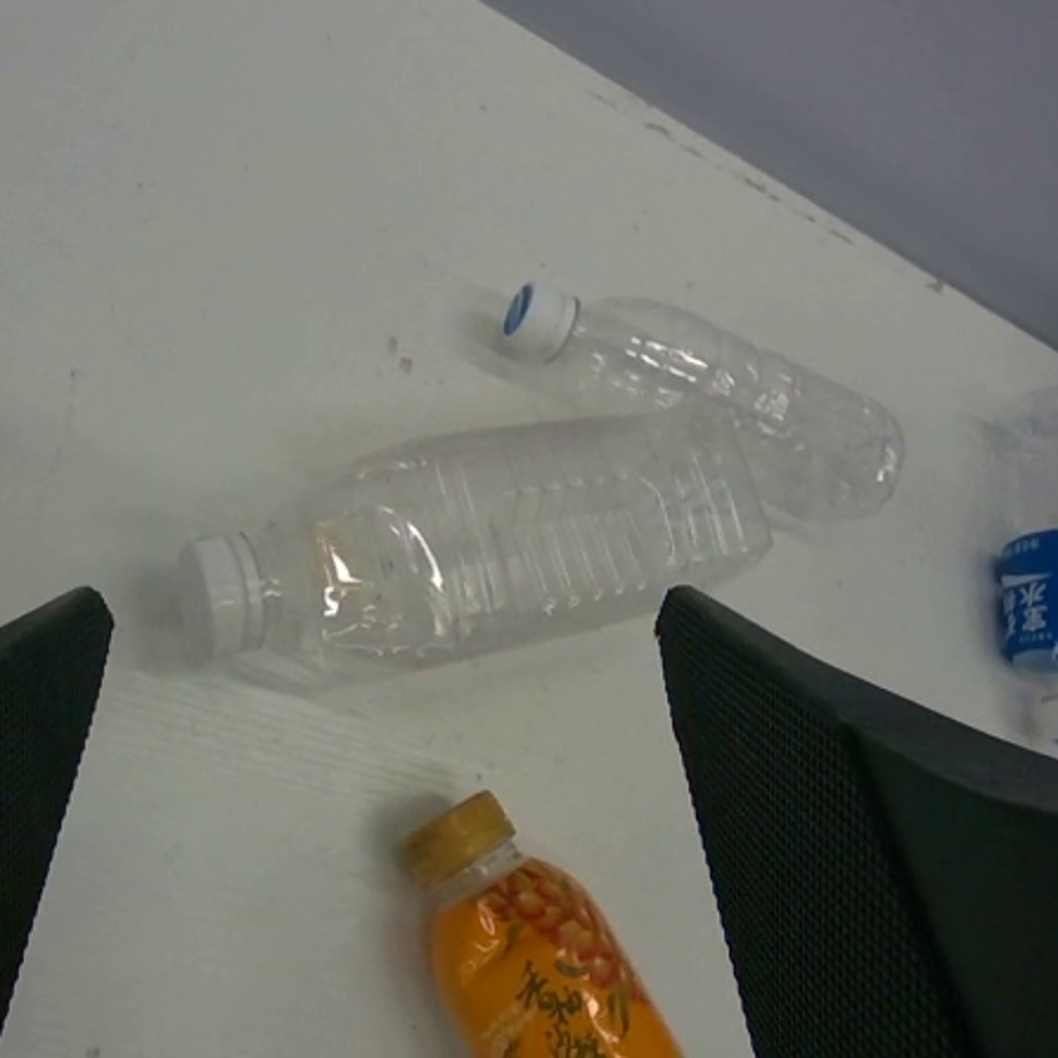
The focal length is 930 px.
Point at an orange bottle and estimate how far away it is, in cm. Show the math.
Position in the image: (536, 976)
Edge pixels: (446, 1002), (599, 913)
Size in pixels = √((599 - 446)² + (1002 - 913)²) = 177 px
True size ≈ 5.9 cm
Distance from the camera = focal length × true size / size in pixels = 930 × 5.9 / 177 = 31.0 cm
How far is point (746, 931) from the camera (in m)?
0.108
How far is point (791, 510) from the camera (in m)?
0.489
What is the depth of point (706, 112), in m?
0.574
